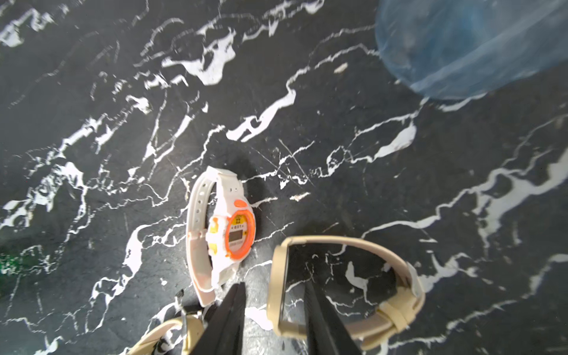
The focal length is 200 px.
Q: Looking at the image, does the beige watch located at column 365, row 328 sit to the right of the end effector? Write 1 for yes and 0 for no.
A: 1
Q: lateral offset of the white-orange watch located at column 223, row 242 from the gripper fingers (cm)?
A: 2.7 cm to the left
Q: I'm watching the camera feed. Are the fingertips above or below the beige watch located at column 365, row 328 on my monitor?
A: above
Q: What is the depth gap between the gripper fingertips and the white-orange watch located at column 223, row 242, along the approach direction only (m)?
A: 0.012 m
